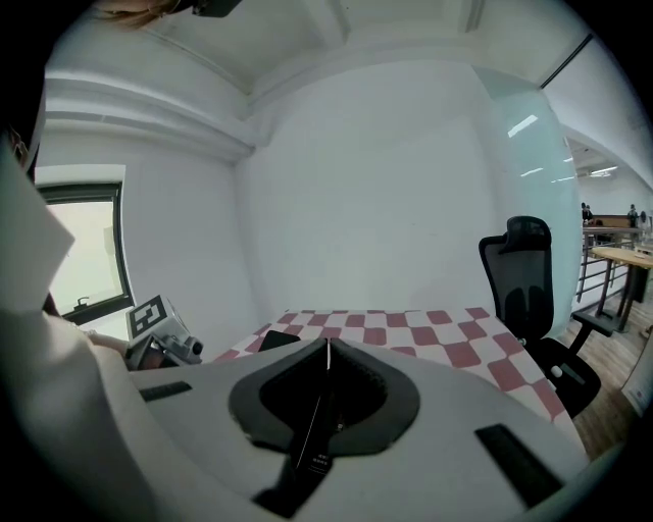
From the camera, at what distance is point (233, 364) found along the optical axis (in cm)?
6.1

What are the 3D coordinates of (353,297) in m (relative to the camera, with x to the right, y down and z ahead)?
(0.188, 0.276, 1.165)

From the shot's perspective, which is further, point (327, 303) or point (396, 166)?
point (327, 303)

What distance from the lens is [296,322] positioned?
1.802 feet

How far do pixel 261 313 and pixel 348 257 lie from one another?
120.0 centimetres

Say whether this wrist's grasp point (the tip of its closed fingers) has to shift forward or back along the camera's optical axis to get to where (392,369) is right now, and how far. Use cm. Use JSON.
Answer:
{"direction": "back", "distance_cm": 4.5}

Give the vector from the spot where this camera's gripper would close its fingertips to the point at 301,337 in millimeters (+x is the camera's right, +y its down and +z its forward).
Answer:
(-79, 186, 343)

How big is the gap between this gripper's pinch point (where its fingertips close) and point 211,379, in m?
0.07

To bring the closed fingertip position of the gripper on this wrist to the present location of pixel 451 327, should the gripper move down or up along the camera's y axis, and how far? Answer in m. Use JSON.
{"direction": "down", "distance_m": 0.137}

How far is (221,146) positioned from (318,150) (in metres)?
0.88

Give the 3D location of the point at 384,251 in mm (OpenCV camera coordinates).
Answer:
(373, -69, 1013)

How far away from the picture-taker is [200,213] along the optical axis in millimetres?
1069

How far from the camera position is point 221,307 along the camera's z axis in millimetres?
1238

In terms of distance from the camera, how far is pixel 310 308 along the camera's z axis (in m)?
1.34

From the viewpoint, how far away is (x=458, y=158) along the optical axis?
2.304ft

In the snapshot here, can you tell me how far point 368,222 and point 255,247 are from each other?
3.541ft

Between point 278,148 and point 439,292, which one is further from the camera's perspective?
point 278,148

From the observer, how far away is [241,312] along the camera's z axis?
4.710ft

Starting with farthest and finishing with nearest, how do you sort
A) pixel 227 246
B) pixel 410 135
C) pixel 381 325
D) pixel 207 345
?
1. pixel 227 246
2. pixel 207 345
3. pixel 410 135
4. pixel 381 325

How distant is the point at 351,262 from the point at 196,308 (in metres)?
1.31

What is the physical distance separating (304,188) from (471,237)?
1229 millimetres

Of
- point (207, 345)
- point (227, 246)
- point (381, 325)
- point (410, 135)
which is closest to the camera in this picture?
point (381, 325)

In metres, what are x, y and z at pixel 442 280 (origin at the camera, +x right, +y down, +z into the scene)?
(0.764, 0.131, 0.905)

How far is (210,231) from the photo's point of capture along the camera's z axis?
116.9 cm

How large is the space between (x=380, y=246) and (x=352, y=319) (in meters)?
0.64

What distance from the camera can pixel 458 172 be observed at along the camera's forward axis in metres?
0.73

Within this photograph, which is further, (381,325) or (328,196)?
(328,196)
